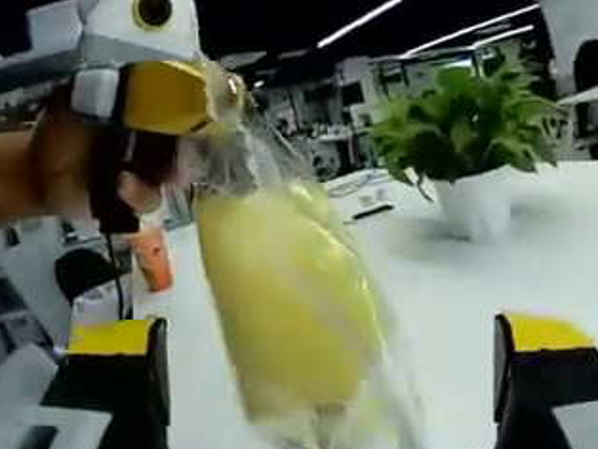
### please estimate depth for the spot at pixel (33,263)
Options: 1.22 m | 1.74 m
1.22 m

### If I drew a straight line from the spot at pixel (132,42) to the spot at pixel (459,229), how long would it be?
Options: 2.78 m | 1.37 m | 0.68 m
0.68 m

### What's the range from the camera to the spot at pixel (427,52)?
Options: 1.68 m | 2.91 m | 5.04 m
5.04 m

